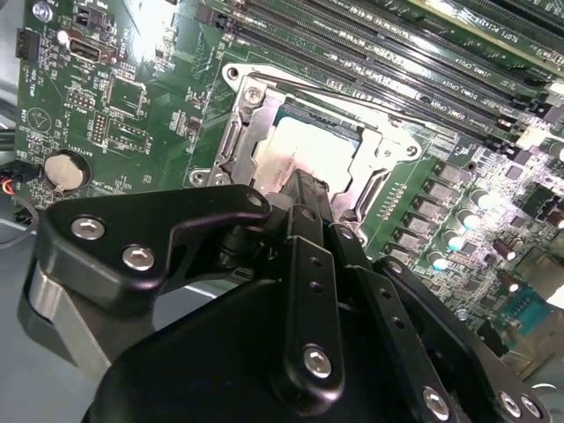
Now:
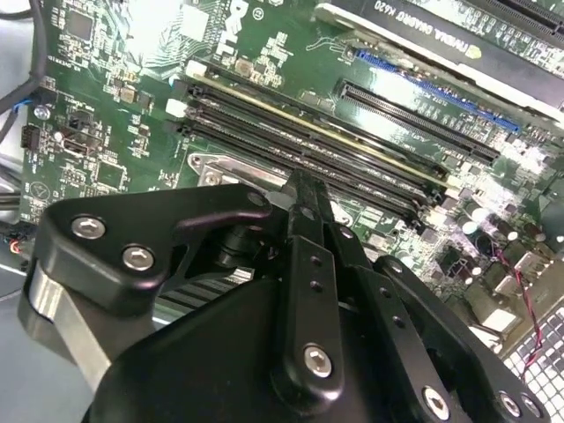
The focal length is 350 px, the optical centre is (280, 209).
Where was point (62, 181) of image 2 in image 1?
[66, 107]
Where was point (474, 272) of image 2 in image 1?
out of view
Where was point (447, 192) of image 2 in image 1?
[549, 101]
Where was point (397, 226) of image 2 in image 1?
[474, 158]
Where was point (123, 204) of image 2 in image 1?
on the gripper
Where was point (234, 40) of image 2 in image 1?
out of view
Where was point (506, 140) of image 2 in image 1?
out of view
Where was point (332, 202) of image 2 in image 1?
[398, 126]
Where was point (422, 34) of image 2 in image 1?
out of view
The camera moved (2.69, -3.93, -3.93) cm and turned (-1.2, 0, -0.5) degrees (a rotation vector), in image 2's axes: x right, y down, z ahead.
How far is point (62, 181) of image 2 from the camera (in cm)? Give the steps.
Same point in image 1: (66, 107)
Lens distortion: small
With the camera's turn undone = (66, 107) rotated by (1.2, 0, 0.5) degrees = (66, 97)
Parallax in y = 97 - 181 = -84 px
Pixels from centre = 97 - 209 = -112 px
Depth = (focal length * move down - pixels from centre * move ahead) / parallax = (350 * (-3.93) - (-112) * (-3.93)) / (-84) = (-1375.5 - 440.16) / (-84) = -1815.66 / (-84) = 21.6 cm
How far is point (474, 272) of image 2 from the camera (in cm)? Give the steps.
Same point in image 1: out of view, so can't triangulate
Depth ~ 21.2 cm
